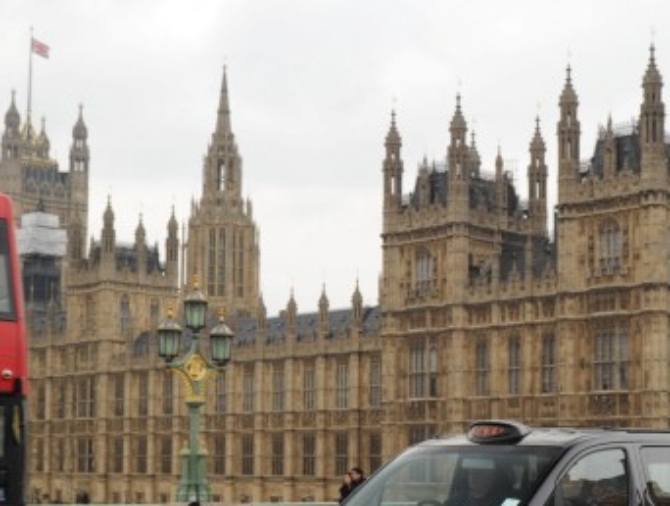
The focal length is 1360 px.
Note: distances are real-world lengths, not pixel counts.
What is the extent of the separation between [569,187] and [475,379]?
30.3 feet

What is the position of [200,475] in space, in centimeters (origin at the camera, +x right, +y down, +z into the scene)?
(-240, 401, 2472)

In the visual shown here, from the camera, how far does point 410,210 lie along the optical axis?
61.7 meters

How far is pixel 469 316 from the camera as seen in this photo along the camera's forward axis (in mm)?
57936

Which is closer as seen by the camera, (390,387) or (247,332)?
(390,387)

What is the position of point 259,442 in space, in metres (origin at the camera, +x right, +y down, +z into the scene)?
(-3.81, 9.66, 69.86)

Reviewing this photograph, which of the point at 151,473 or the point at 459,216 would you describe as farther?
the point at 151,473

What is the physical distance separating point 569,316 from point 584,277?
168 centimetres

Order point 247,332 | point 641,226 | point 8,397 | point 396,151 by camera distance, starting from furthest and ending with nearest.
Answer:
point 247,332 → point 396,151 → point 641,226 → point 8,397

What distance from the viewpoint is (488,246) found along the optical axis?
60.5 meters

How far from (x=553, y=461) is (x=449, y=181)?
5222 cm

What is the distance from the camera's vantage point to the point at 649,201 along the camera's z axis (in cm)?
5083

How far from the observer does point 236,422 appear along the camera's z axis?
71972 mm

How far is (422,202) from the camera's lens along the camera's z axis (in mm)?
61733

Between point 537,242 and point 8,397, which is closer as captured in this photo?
point 8,397

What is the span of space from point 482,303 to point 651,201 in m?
9.60

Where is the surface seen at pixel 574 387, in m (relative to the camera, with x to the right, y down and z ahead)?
(9.37, 5.25, 52.47)

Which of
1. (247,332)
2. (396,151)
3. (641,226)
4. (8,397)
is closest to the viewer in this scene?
(8,397)

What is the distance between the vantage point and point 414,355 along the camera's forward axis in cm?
5995

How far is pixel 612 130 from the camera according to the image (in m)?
54.3

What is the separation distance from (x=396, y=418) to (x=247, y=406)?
14456 mm

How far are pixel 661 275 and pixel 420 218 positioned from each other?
13710 mm

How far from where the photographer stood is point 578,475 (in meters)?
8.51
